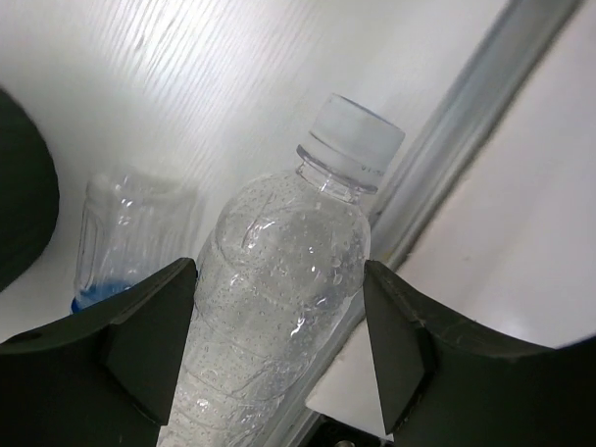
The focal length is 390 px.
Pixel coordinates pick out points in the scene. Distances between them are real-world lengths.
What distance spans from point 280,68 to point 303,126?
0.044 metres

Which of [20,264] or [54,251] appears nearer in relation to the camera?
[20,264]

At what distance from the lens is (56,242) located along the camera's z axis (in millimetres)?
296

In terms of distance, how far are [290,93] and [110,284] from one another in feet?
0.676

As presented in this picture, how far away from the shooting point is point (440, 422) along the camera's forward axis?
7.0 centimetres

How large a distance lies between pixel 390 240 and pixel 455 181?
6.9 cm

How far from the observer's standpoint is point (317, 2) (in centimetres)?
26.4

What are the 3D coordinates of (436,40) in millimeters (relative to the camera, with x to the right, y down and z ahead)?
(100, -132, 278)

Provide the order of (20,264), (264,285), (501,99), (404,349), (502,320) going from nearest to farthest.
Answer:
1. (404,349)
2. (264,285)
3. (20,264)
4. (501,99)
5. (502,320)

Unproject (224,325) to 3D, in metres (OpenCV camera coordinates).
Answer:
(-0.026, 0.037, 0.137)

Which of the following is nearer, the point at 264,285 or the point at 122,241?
the point at 264,285

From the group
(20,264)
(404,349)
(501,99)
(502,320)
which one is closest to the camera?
(404,349)

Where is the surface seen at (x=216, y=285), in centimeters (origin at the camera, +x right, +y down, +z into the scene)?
(-2.9, 2.2, 13.6)

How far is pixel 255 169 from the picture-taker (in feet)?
0.963

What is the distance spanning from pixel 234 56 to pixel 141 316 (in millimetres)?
223

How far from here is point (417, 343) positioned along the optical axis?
0.081 meters

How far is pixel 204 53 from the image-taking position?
0.267m

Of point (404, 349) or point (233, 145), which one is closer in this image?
point (404, 349)

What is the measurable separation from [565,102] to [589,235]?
0.118 metres

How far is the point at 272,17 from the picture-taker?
0.866ft

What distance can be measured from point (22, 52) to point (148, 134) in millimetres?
97

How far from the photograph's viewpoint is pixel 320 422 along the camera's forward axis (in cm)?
36.7

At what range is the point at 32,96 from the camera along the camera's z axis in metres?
0.266
